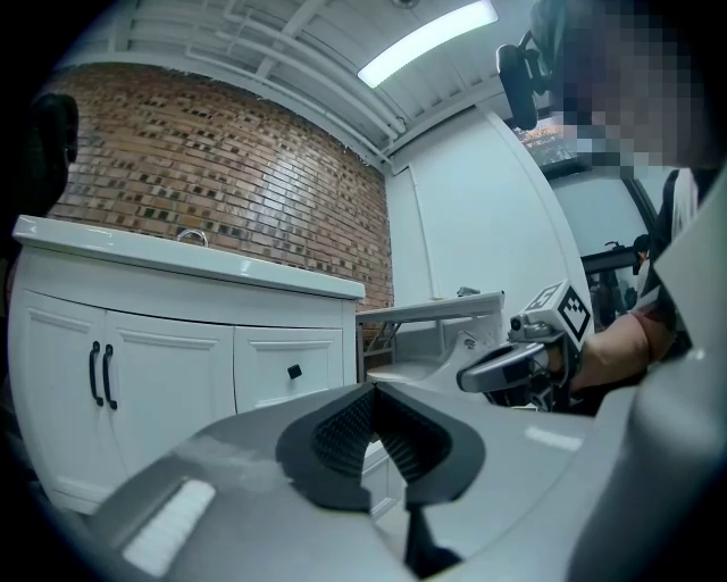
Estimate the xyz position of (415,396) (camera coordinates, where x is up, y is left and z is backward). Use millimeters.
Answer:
(-58, -28, -86)

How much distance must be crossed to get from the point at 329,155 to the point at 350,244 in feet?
2.725

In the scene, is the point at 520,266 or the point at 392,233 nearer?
the point at 520,266

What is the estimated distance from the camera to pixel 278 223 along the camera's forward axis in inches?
33.84

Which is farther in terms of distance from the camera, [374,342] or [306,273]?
[374,342]

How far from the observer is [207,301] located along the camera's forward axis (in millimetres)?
286

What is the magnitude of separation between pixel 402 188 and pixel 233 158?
1.387 meters

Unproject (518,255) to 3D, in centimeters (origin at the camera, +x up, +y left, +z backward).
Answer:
(22.9, -93.4, -83.1)

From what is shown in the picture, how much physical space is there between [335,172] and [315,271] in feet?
2.876

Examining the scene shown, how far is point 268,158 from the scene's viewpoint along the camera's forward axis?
83.3cm

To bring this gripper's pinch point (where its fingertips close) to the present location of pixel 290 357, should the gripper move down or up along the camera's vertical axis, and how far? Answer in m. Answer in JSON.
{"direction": "down", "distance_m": 0.107}

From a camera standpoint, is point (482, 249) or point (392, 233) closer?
point (482, 249)

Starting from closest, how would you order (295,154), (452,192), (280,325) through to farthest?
(280,325) → (295,154) → (452,192)

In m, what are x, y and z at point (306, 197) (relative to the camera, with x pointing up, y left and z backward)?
(0.620, 0.384, -0.996)

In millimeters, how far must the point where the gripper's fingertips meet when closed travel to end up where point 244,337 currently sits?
352

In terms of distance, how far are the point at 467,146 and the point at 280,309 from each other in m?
1.817

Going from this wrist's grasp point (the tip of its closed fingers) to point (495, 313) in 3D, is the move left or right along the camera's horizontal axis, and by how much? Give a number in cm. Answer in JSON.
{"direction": "right", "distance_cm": 49.2}

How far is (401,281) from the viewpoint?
1381 mm

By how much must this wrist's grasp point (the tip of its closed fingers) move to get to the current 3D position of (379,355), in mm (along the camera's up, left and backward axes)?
(-376, -91, -1022)

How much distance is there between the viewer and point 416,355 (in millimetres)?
1176

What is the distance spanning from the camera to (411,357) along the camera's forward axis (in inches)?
47.02

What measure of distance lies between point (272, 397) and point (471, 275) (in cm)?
120.0

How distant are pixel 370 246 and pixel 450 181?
85.5 centimetres

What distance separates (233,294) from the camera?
1.071 feet

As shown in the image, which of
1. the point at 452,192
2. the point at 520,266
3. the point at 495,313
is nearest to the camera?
the point at 495,313

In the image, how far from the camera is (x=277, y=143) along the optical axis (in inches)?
34.66

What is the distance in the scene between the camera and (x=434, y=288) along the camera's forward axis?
3.866 ft
